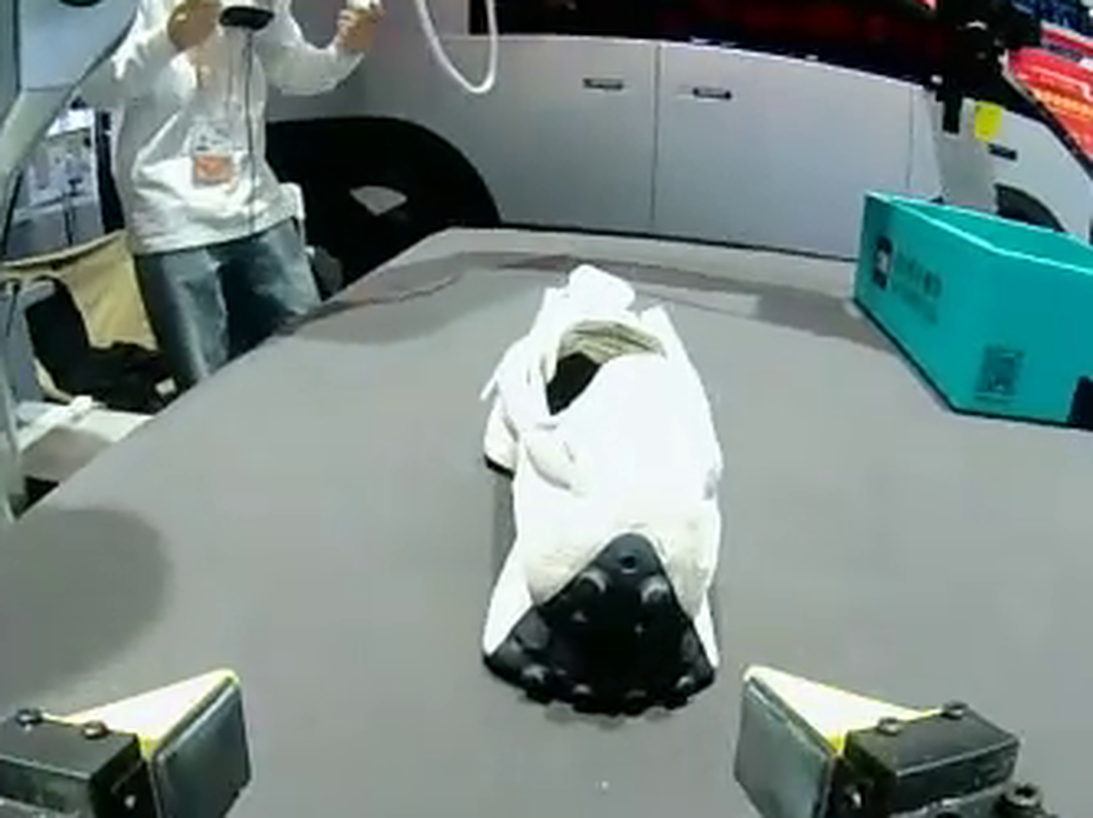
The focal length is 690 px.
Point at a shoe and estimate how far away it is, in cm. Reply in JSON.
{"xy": [597, 623], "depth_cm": 21.4}
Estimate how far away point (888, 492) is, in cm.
37.6
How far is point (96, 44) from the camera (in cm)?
56.4
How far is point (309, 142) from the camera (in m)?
2.701
